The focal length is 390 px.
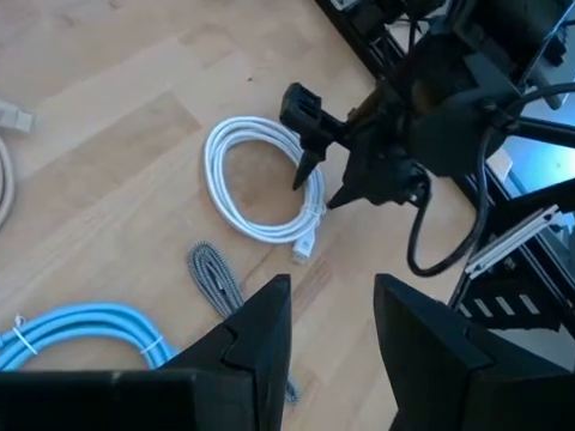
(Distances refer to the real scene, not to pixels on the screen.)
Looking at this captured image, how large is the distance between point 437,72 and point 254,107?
0.227 m

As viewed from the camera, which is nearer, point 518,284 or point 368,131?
point 368,131

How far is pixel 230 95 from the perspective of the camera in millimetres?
434

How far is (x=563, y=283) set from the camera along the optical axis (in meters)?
0.654

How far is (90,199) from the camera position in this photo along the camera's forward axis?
33.1 cm

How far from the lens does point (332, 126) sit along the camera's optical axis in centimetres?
37.0

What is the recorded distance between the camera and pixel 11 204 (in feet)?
0.974

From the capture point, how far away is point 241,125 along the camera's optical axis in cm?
41.9

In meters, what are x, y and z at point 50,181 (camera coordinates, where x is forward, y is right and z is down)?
(0.320, -0.193, -0.028)

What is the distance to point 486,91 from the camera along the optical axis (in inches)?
9.71

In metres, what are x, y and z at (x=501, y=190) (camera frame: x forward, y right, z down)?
(0.621, 0.348, -0.040)

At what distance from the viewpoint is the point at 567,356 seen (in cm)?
216.6

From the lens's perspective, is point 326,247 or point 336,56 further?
point 336,56

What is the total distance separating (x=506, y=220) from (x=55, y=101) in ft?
1.990

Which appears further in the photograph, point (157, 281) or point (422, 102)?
point (157, 281)

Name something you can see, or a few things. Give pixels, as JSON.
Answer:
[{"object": "light blue cable coil", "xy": [66, 335]}, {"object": "braided grey cable", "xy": [218, 274]}]

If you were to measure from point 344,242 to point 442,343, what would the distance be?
1.292 feet

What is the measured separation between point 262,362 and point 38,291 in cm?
29.6
